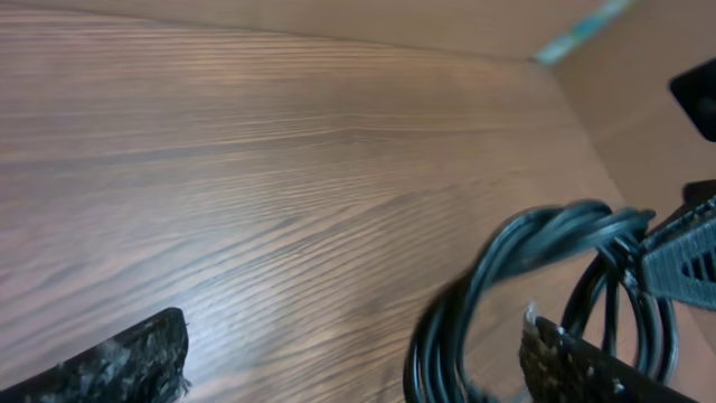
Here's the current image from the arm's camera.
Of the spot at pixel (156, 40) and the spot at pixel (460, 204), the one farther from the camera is the spot at pixel (460, 204).
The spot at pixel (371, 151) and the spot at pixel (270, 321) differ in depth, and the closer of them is the spot at pixel (270, 321).
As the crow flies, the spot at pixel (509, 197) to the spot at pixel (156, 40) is 53.5 cm.
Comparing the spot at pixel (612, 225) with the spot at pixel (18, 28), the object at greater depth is the spot at pixel (18, 28).
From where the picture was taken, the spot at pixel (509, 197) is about 59.4 cm away.
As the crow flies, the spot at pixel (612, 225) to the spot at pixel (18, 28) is 47.6 cm.
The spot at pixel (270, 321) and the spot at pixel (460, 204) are 31.7 cm apart.
